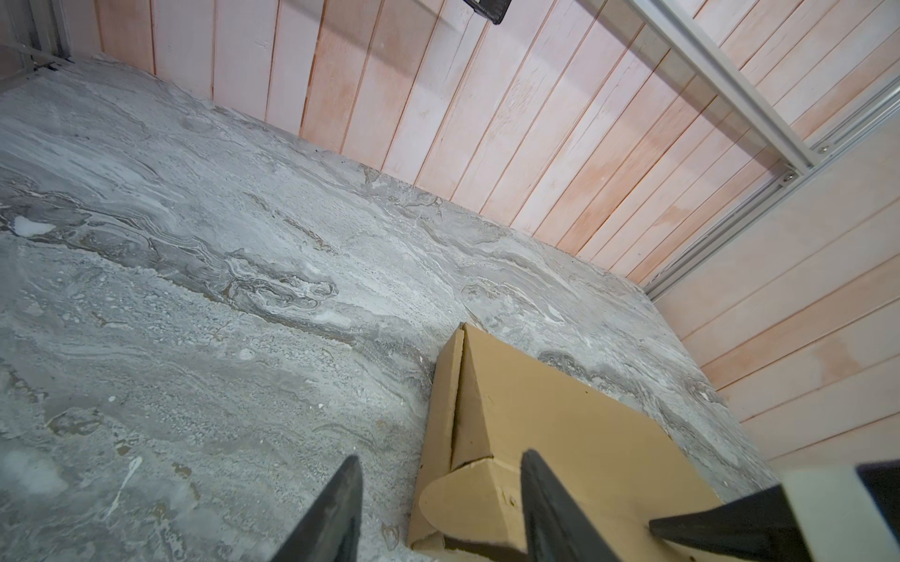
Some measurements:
Is the cardboard at pixel (507, 406) on the gripper's line, within 1.8 inches?
Answer: No.
how far is the cardboard at pixel (507, 406) in front of gripper along the direction its pointing
[inches] Roughly is fine. Answer in a sentence.
Answer: In the pointing direction, the distance still to close between the jaws and the cardboard at pixel (507, 406) is 4 inches.
